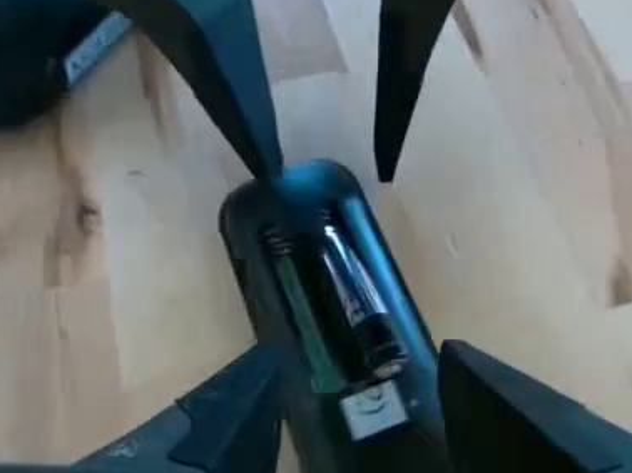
The axial distance from the jaws to the remote @ 328,326 is 0.9 in.
Measured sideways from the fingers, the position of the remote @ 328,326 is 0.3 in to the left.
